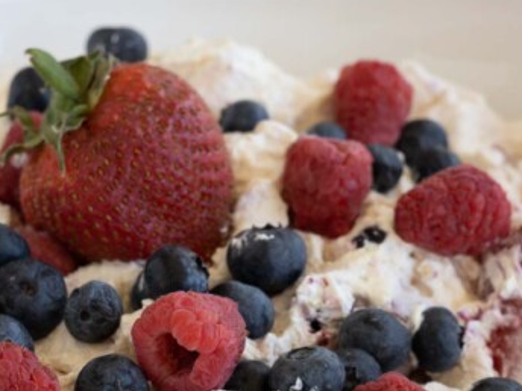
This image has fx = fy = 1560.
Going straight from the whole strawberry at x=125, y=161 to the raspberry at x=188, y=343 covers two inches.
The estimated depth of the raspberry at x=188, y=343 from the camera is ten inches.
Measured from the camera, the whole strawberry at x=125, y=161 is eleven inches away.
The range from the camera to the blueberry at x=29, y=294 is eleven inches.
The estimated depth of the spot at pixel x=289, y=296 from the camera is twelve inches.
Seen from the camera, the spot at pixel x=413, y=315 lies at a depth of twelve inches.
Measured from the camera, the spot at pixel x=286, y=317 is twelve inches away.
